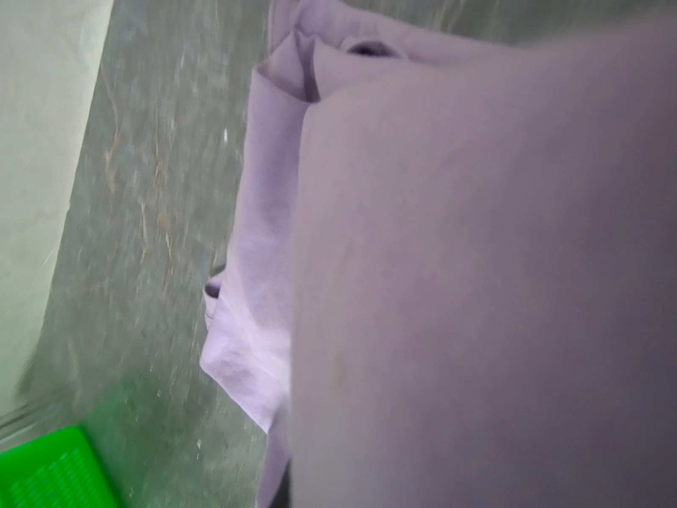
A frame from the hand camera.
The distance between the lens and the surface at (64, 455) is 389 mm.
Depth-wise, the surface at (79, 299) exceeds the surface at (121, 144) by 95 mm.
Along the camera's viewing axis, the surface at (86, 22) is 258 mm out.
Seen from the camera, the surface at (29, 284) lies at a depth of 400 mm.
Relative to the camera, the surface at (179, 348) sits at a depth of 275 mm.
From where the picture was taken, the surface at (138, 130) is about 248 mm away.
